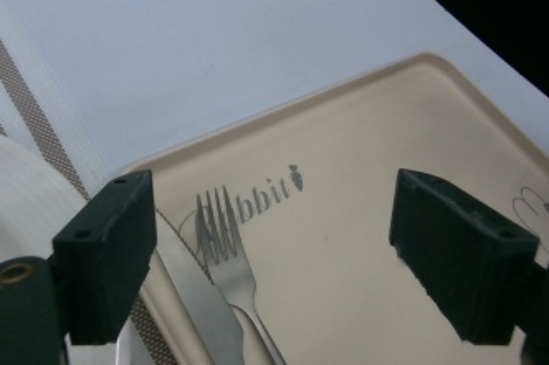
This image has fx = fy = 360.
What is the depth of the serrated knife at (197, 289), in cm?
18.5
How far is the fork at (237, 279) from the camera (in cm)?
20.6
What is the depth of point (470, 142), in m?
0.334
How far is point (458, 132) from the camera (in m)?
0.337
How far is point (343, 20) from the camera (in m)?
0.383
